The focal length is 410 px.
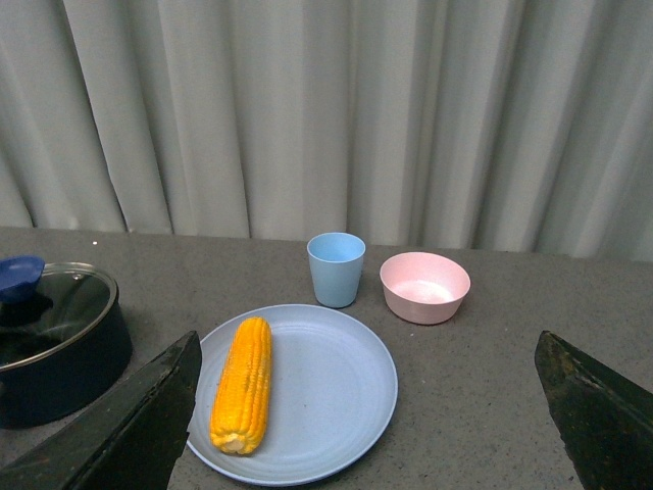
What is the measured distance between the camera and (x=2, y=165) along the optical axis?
714 millimetres

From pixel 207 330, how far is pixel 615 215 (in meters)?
0.653

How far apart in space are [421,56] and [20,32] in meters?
0.567

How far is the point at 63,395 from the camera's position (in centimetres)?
40.0

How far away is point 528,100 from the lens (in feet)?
1.979

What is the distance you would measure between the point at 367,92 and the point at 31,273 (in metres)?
0.508

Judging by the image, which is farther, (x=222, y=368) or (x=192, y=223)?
(x=192, y=223)

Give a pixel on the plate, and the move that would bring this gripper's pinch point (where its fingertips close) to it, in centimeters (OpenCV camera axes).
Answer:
(327,387), offset (-0.8, 12.6, 33.8)

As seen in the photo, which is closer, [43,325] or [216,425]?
[216,425]

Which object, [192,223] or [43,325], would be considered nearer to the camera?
[43,325]

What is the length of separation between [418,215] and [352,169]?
0.485ft

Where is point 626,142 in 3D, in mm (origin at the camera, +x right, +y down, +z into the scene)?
(432, -155, 580)

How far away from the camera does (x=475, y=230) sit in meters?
0.727

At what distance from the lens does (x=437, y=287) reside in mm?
592

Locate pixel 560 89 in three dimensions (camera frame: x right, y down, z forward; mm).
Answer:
(331, -227, 570)

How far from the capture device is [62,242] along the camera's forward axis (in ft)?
2.382

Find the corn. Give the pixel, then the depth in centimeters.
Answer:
[244, 383], 38.3 centimeters

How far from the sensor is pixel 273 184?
686mm

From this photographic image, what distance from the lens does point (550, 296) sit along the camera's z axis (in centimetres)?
59.1
